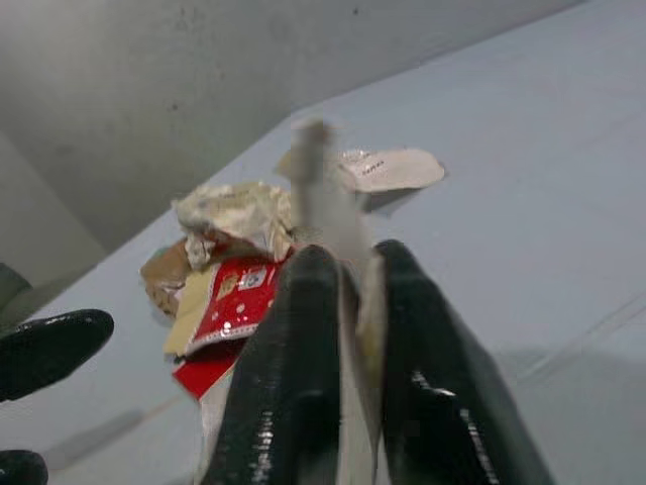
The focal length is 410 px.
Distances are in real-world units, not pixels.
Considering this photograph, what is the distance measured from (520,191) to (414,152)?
11.1 centimetres

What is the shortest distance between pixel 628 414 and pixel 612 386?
0.010 meters

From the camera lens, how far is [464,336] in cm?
6.6

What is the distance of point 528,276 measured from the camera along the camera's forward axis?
18.9cm

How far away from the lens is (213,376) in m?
0.227

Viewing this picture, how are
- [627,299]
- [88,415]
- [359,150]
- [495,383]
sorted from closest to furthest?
[495,383] < [627,299] < [88,415] < [359,150]

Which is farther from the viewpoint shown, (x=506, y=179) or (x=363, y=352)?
(x=506, y=179)

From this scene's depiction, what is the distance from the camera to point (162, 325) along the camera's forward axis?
0.313 meters

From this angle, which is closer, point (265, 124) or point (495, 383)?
point (495, 383)

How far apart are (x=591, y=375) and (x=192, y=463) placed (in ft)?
0.551

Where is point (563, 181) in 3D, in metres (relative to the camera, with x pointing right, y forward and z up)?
(0.143, 0.241, 0.034)

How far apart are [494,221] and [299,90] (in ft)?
2.427

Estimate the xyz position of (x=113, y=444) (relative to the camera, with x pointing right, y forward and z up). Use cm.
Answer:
(-11.4, 22.1, -11.2)

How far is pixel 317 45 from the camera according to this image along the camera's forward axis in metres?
0.846

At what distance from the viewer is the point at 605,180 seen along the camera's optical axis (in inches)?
8.84

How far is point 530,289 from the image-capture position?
0.182m

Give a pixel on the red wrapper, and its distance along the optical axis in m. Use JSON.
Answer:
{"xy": [237, 298], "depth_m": 0.249}

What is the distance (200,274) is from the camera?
30.2 centimetres
